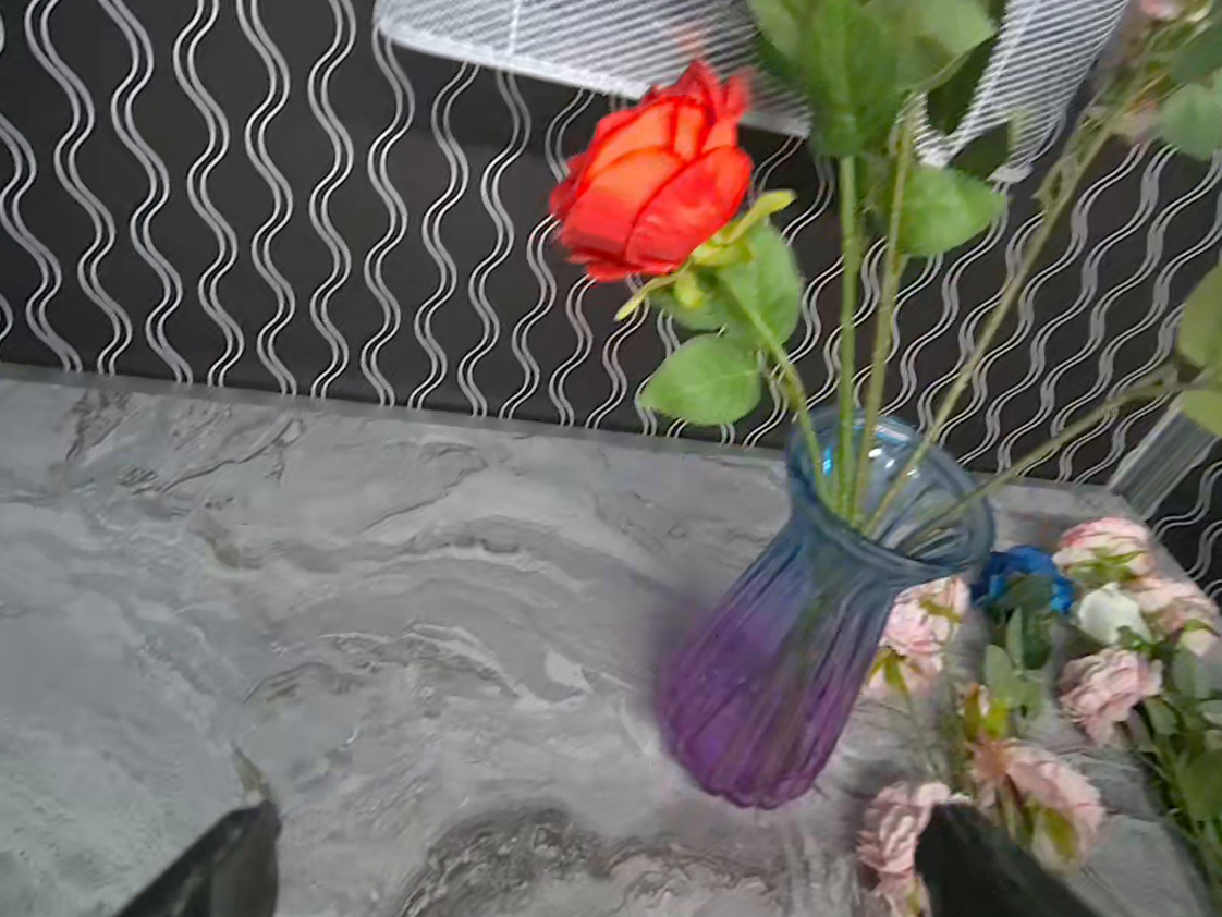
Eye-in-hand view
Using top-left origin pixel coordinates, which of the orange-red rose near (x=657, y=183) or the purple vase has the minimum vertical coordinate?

the orange-red rose

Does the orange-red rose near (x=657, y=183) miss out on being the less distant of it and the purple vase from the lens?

no

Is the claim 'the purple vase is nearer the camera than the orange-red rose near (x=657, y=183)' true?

no

